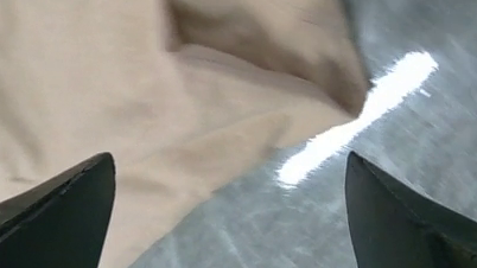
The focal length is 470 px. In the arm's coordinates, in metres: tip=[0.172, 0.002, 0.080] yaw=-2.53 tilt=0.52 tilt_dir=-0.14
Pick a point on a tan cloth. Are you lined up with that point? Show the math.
Tan cloth: pixel (86, 20)
Where the gripper would land: (283, 91)
Offset right in the image ≈ -0.117 m
Offset up in the image ≈ 0.007 m
Image right, in the arm's axes = (cos(yaw), sin(yaw)) = (cos(-2.53), sin(-2.53)) = (-0.819, -0.574)
Image up, in the arm's axes = (-sin(yaw), cos(yaw)) = (0.574, -0.819)
Move = offset right × image right + offset up × image up = -0.117 × (-0.819, -0.574) + 0.007 × (0.574, -0.819) = (0.100, 0.061) m
New position = tip + move = (0.172, 0.002) + (0.100, 0.061) = (0.272, 0.063) m
Length of the move = √(0.100² + 0.061²) = 0.117 m
Lined up (within 0.02 m)? 0.117 ≥ 0.02, so no
